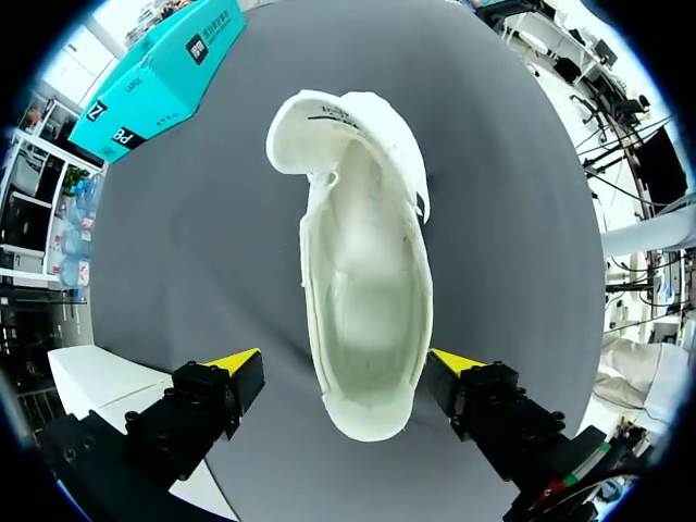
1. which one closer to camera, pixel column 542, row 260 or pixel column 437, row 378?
Pixel column 437, row 378
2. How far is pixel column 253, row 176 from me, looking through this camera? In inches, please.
9.2 inches
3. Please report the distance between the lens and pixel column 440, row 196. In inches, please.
8.7 inches
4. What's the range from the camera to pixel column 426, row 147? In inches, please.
8.9 inches
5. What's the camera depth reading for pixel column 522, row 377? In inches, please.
7.8 inches
